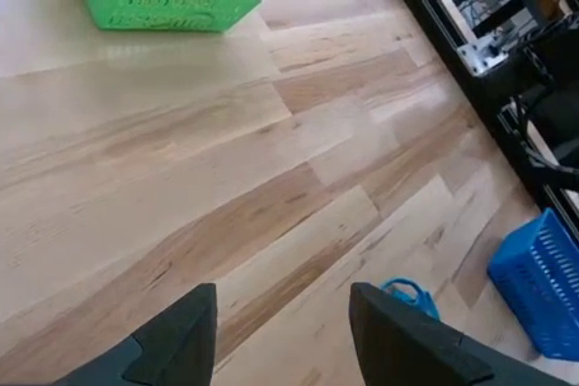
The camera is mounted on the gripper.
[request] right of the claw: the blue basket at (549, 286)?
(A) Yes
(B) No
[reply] A
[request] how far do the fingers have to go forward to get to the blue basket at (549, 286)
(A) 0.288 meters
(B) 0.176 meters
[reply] A
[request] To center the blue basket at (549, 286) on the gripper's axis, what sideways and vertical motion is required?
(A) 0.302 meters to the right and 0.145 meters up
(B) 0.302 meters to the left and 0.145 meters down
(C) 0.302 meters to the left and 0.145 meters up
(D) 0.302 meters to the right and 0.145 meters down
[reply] D
